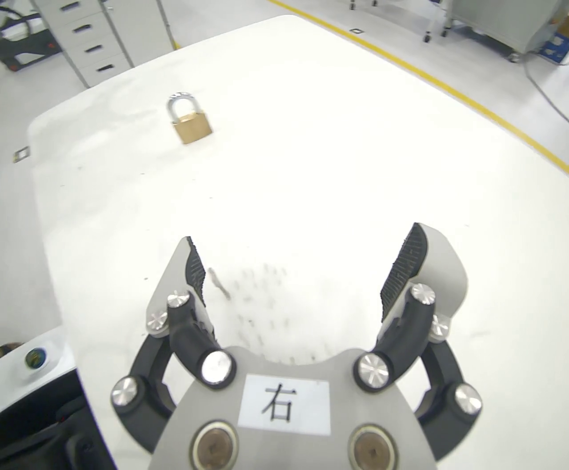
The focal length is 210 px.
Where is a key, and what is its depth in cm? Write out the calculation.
Position in the image: (218, 283)
Edges: (208, 268), (229, 300)
Apparent size = √((229 − 208)² + (300 − 268)²) = 38 px
True size ≈ 3.9 cm
Depth = focal length × true size / apparent size = 210 × 3.9 / 38 = 21.6 cm
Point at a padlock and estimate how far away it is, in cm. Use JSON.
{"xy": [191, 123], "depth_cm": 27.5}
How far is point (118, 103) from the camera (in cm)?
34.9
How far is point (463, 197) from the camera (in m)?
0.243
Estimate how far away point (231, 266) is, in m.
0.214
